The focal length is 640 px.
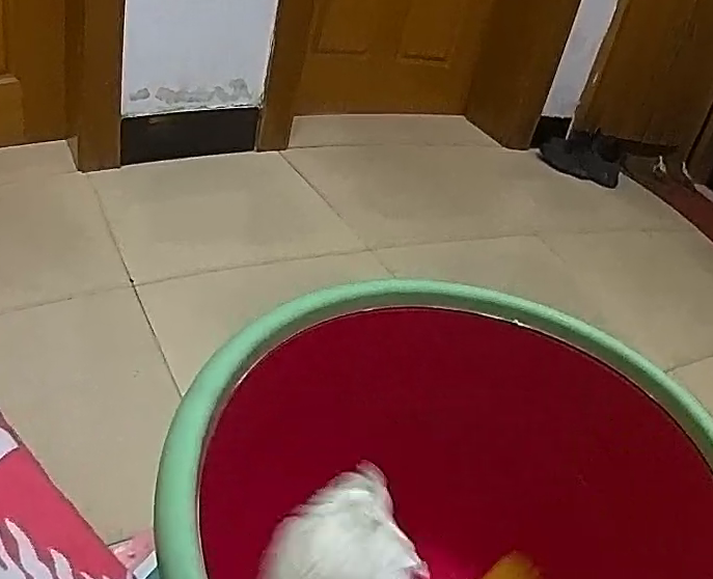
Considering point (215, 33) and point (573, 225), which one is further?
point (573, 225)

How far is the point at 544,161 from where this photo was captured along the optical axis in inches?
81.38

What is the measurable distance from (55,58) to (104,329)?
82.9 cm

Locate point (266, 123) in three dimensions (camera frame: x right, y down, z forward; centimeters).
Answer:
(-22.1, -43.2, 159.6)

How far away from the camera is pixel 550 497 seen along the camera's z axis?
1.131 feet

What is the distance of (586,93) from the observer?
2076 mm

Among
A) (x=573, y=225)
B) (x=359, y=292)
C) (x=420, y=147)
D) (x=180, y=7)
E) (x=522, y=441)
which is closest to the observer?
(x=359, y=292)

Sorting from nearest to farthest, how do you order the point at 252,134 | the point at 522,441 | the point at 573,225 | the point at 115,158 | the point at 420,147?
the point at 522,441 → the point at 115,158 → the point at 252,134 → the point at 573,225 → the point at 420,147

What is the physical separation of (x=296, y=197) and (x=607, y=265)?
31.97 inches

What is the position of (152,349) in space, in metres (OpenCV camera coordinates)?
(-0.330, 0.089, 0.996)

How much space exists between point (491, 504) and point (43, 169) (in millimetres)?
1382

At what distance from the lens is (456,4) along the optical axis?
190.7 cm

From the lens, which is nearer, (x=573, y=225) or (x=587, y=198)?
(x=573, y=225)

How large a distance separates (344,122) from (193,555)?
182.6cm

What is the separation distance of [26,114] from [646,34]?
1.957 meters

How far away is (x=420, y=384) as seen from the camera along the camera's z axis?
12.96 inches

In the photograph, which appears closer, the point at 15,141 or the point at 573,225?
the point at 15,141

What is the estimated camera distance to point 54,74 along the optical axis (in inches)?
55.95

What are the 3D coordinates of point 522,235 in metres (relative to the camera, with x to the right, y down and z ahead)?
(0.418, -0.150, 1.589)

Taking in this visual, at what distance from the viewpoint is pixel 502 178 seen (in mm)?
1853

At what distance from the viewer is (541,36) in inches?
73.62

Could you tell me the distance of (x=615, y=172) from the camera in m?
2.068

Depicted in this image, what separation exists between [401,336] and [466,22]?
1.937m
